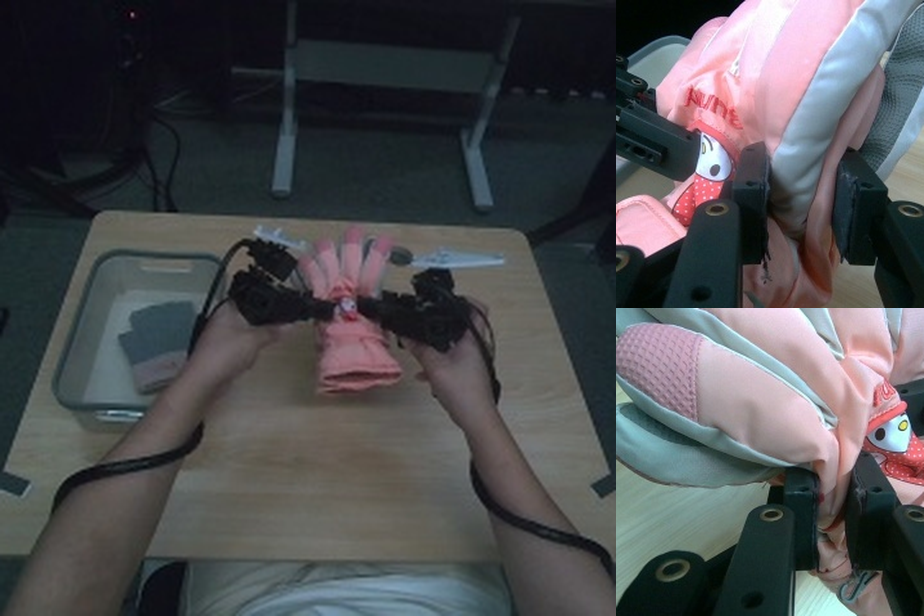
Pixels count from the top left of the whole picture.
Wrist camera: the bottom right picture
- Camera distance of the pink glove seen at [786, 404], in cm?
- 7.1 cm
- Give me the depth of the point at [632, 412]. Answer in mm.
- 73 mm
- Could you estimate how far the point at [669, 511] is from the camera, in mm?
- 252 mm
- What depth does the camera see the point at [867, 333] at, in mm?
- 81 mm
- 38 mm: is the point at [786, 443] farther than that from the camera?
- yes
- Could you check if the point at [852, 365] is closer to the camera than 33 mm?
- no
